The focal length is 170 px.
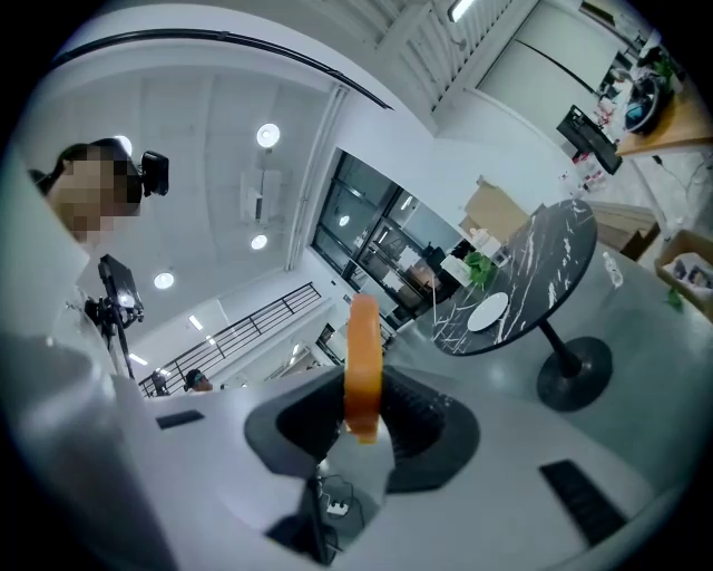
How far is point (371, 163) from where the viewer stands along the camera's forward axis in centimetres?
331.3

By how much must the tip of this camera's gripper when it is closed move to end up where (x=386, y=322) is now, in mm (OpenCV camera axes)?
(819, 1193, 5127)

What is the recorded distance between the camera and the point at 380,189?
3.763 meters

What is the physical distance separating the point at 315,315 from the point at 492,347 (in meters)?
5.434

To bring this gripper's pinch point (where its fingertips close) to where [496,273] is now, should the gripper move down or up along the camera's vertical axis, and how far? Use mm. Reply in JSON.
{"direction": "up", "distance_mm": 95}

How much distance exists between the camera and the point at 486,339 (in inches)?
14.54

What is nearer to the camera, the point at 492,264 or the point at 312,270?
the point at 492,264

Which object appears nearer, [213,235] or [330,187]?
[213,235]

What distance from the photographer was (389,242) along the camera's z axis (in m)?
4.289

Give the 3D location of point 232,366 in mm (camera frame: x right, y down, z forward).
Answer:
(-3279, 2119, 3451)

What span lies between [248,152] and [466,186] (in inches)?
181.33

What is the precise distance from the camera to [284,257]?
6.086m

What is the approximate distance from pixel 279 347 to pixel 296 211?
13.408ft

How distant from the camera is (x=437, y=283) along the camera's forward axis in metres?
2.721

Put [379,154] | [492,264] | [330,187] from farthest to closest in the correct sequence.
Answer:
1. [330,187]
2. [379,154]
3. [492,264]

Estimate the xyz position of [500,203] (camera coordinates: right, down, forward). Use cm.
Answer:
(235.8, -134.6, 219.1)

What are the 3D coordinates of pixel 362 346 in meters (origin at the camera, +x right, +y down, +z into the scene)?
(0.001, 0.038, 0.098)

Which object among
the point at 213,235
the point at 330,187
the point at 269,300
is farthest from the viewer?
the point at 269,300

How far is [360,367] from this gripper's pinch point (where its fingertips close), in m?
0.017

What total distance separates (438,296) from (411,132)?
10.324ft

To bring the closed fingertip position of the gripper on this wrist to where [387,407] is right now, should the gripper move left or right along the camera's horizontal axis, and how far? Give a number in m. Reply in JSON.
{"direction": "right", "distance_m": 0.023}

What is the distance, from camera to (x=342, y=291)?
5.410m

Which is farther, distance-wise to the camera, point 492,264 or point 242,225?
point 242,225

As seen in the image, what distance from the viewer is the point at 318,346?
6877mm

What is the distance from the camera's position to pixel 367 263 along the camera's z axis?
16.005 ft

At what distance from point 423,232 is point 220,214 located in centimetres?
500.5

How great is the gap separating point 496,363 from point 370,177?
14.674ft
